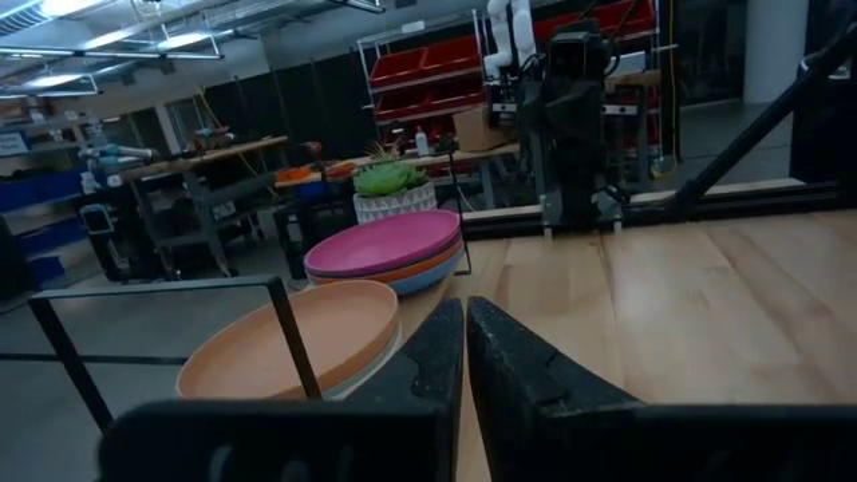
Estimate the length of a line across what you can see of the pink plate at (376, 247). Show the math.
Actual span ≈ 18.7 cm
Edges: (305, 266), (459, 224)
Apparent span = √((459 − 305)² + (266 − 224)²) = 160 px
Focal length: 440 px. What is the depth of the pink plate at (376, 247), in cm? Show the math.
Depth = focal length × actual span / apparent span = 440 × 18.7 / 160 = 51.4 cm
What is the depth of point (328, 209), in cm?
292.9
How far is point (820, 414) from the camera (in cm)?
3.5
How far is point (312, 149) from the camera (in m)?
3.345
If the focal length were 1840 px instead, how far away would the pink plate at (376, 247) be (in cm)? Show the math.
Depth = focal length × actual span / apparent span = 1840 × 18.7 / 160 = 215.1 cm
